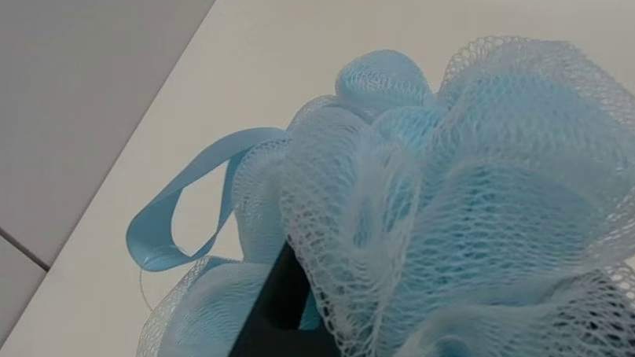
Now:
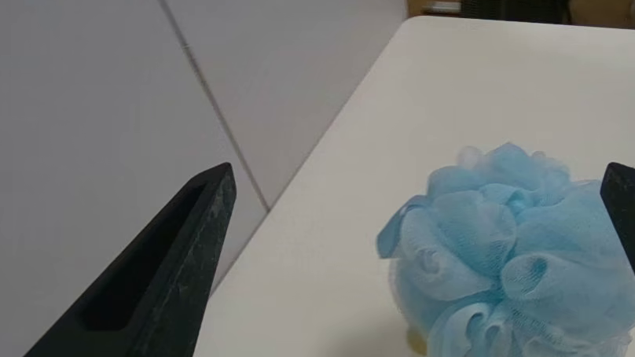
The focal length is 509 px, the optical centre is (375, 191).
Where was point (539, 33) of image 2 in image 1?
out of view
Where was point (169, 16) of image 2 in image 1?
out of view
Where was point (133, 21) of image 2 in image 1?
out of view
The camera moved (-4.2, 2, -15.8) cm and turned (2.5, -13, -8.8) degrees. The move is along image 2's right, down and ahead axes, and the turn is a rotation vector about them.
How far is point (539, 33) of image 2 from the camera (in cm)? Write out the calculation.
Match in image 1: out of view, so can't triangulate
Depth: about 69.4 cm
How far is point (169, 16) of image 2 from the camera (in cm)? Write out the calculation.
Match in image 1: out of view, so can't triangulate
Depth: about 38.0 cm
